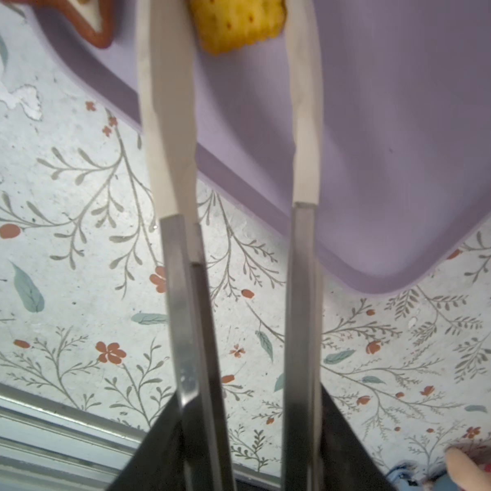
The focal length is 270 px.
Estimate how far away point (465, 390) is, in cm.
24.1
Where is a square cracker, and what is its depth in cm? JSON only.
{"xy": [238, 20], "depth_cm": 10.0}
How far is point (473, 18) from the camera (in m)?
0.12
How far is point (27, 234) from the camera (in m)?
0.14
